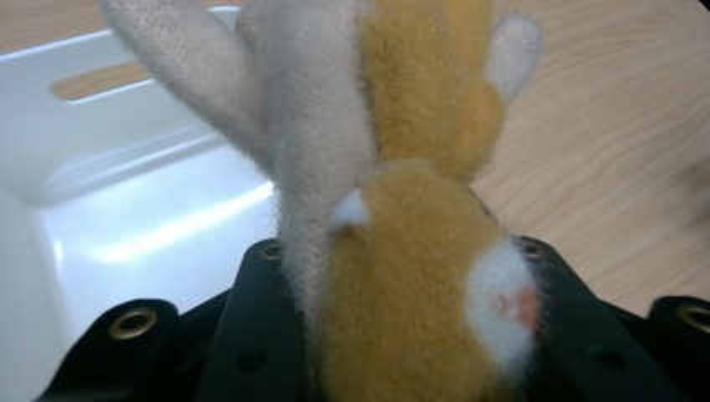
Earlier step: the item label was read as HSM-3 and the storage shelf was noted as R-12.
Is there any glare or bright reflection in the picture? Yes, a bright streak of light reflects off the inside of the white container.
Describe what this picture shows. A fuzzy tan and beige soft toy is held in a gripper, with a white plastic container and a wood-grain surface behind it.
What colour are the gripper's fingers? The gripper's fingers are black.
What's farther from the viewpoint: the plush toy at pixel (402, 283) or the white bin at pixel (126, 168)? the white bin
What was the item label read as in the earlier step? HSM-3
